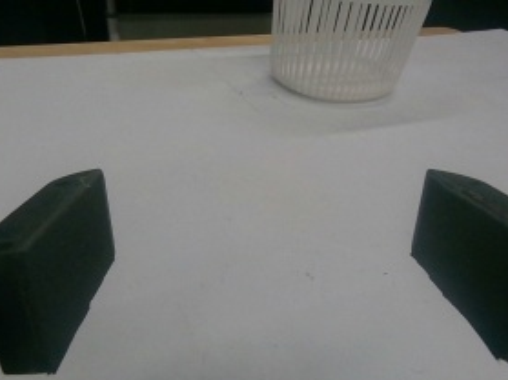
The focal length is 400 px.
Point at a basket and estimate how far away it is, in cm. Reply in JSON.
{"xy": [345, 40], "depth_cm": 31.2}
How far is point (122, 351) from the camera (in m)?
0.15
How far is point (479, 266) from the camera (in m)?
0.08
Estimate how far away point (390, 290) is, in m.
0.19
